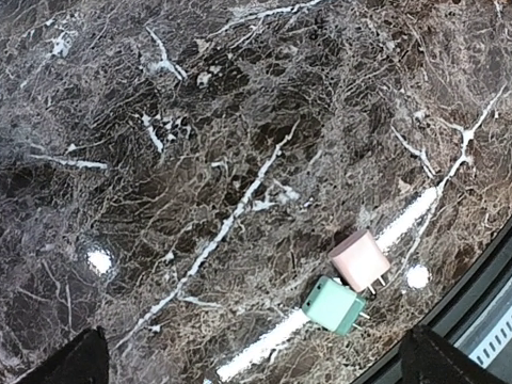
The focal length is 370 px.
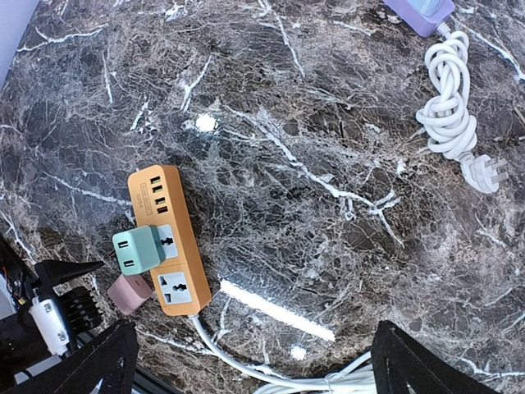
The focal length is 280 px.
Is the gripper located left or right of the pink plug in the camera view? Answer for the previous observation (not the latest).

Left.

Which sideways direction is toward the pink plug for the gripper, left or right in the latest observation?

Left.

